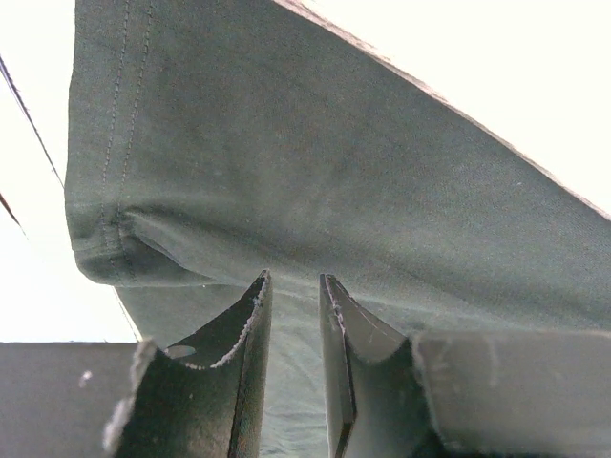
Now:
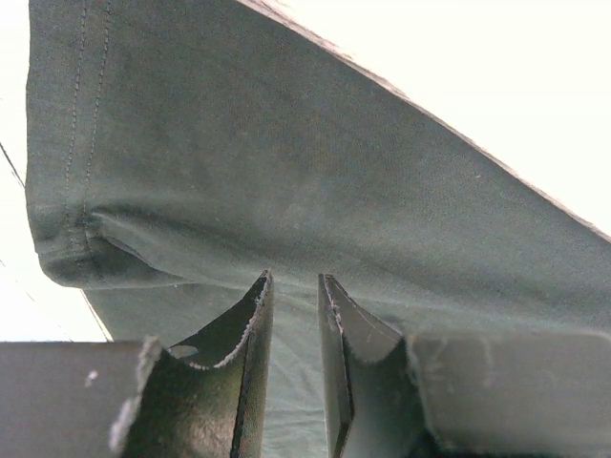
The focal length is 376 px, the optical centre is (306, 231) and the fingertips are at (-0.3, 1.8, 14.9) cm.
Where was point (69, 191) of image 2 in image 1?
[105, 190]
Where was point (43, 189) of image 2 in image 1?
[81, 188]
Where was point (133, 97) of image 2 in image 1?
[170, 99]
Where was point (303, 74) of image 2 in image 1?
[340, 77]
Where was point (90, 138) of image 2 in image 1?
[127, 139]
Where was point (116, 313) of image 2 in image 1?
[146, 311]
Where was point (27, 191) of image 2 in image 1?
[66, 190]
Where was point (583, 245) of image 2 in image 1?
out of view
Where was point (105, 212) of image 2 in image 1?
[138, 211]
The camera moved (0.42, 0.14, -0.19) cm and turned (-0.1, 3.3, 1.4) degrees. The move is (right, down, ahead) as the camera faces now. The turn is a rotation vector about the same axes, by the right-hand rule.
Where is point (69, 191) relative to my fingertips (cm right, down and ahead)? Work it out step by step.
Match in image 1: (105, 190)
Lens distortion: small
With the camera's turn undone = (105, 190) rotated by (0.1, -3.3, -1.4) degrees = (75, 193)
Parallax in x = 75 - 69 = 6 px, too small to triangulate
Depth by eye ≈ 15.0 cm
Right of the camera = (x - centre x) × depth / focal length = (69 - 306) × 15.0 / 376 = -9.5 cm
Down from the camera = (y - centre y) × depth / focal length = (191 - 231) × 15.0 / 376 = -1.6 cm
Offset = (right, down, depth) - fingertips = (-9.5, -1.6, 15.0) - (-0.3, 1.8, 14.9) = (-9.2, -3.4, 0.1) cm
Between the fingers? no
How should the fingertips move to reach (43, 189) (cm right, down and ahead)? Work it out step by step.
Match in image 1: (81, 188)
Lens distortion: small
With the camera's turn undone = (81, 188) rotated by (0.1, -3.3, -1.4) degrees = (49, 192)
Parallax in x = 49 - 43 = 6 px, too small to triangulate
Depth by eye ≈ 14.5 cm
Right of the camera ≈ -10.3 cm
Down from the camera ≈ -1.6 cm
Offset = (right, down, depth) - fingertips = (-10.3, -1.6, 14.5) - (-0.3, 1.8, 14.9) = (-10.0, -3.4, -0.4) cm
Between the fingers? no
